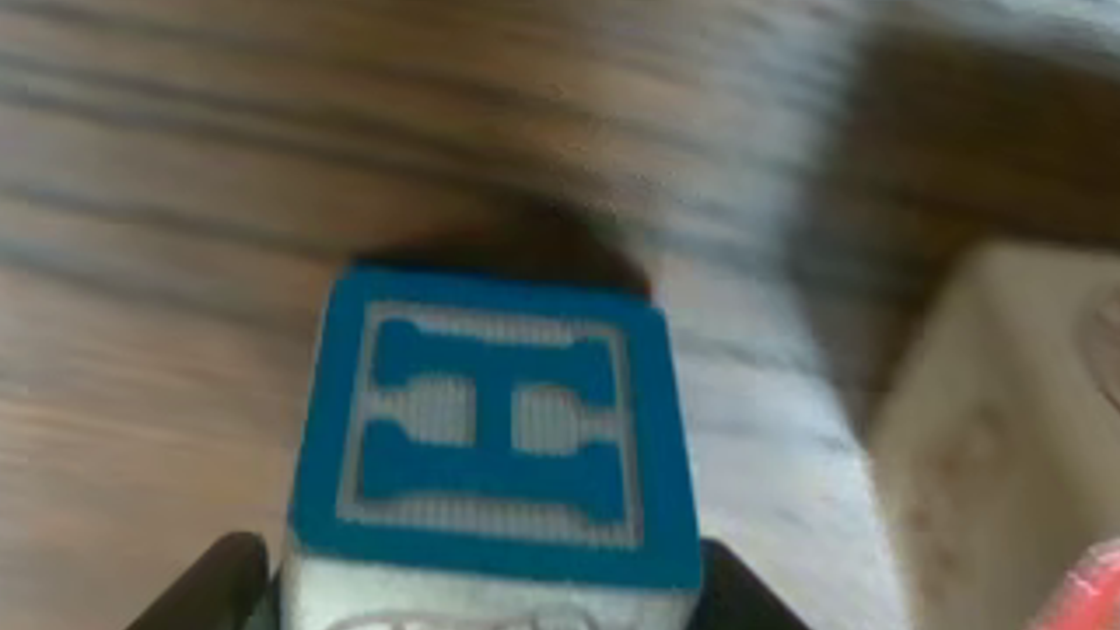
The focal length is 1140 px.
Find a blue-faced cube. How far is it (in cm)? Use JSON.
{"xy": [495, 544], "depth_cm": 8.2}
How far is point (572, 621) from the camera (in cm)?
8.3
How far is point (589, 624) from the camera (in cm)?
8.3
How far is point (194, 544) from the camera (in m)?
0.130
